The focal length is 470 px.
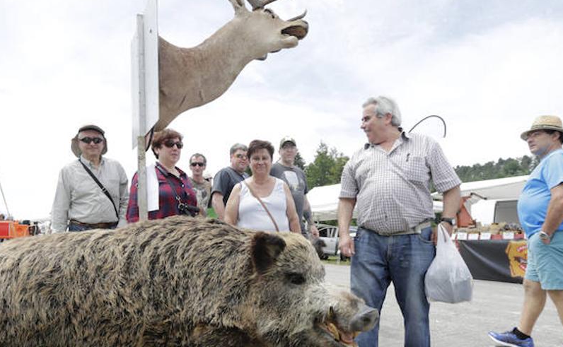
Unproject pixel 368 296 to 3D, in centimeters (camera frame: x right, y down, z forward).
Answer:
(68, 97, 371)

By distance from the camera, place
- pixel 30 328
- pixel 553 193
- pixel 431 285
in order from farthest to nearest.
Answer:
pixel 553 193
pixel 431 285
pixel 30 328

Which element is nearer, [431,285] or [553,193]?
[431,285]

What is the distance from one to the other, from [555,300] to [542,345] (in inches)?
45.2

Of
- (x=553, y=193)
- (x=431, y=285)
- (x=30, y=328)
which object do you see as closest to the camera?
(x=30, y=328)

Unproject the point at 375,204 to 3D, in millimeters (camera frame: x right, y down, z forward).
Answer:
(718, 248, 3721)

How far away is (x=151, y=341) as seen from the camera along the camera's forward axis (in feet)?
6.79

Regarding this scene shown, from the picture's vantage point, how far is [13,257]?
2.11 meters

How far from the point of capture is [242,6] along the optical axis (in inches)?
194

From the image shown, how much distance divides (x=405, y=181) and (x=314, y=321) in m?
1.77

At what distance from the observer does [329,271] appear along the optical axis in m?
14.4

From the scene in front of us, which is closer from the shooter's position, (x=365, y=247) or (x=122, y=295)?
(x=122, y=295)

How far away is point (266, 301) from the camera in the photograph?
2.20 metres

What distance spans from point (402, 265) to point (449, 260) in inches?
13.7

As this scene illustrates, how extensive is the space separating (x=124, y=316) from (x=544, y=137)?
3.99 m

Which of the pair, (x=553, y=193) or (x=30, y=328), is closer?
(x=30, y=328)

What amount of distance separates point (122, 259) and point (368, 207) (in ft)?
7.15

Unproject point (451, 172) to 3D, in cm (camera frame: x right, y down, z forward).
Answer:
(130, 0, 378)

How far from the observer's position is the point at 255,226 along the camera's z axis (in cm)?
399

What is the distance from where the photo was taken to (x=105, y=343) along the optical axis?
203 cm

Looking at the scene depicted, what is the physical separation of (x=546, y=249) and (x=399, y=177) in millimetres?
1559

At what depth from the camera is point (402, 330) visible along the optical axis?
583cm

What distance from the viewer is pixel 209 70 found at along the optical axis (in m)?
4.53
